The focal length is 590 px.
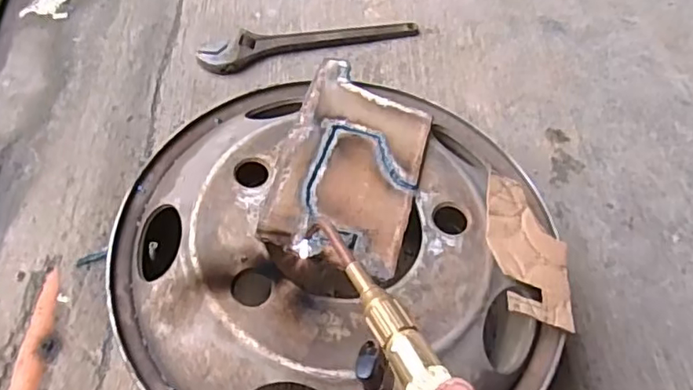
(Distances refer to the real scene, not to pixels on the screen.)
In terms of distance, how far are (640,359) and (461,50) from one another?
0.564 m

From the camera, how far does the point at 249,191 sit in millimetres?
561

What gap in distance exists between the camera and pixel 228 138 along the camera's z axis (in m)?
0.611

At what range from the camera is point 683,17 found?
1.161 meters

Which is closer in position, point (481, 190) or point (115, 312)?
point (115, 312)

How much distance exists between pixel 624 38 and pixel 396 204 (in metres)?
0.783

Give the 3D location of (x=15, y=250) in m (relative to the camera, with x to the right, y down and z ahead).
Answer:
(-0.411, 0.068, 0.713)

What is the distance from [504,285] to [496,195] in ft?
0.313

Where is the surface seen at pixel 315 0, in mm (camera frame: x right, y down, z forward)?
(-59, -368, 1084)

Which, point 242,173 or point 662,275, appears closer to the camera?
point 242,173

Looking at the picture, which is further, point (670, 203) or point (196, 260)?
point (670, 203)

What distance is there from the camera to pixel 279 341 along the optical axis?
0.482 m

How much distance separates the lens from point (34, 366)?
0.640 m

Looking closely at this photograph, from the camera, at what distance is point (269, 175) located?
0.571 meters

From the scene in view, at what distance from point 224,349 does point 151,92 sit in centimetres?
54.7

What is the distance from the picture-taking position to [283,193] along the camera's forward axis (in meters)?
0.554

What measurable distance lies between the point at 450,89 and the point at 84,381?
0.685 m

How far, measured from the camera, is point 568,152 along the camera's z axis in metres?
0.918

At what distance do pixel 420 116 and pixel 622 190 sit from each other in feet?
1.397

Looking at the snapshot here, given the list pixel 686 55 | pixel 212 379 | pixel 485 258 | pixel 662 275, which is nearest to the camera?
pixel 212 379

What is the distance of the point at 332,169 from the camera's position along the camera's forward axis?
0.575 metres

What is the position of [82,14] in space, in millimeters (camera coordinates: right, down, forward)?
(-461, -315, 983)

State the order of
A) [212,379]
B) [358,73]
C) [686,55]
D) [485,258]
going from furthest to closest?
[686,55] → [358,73] → [485,258] → [212,379]
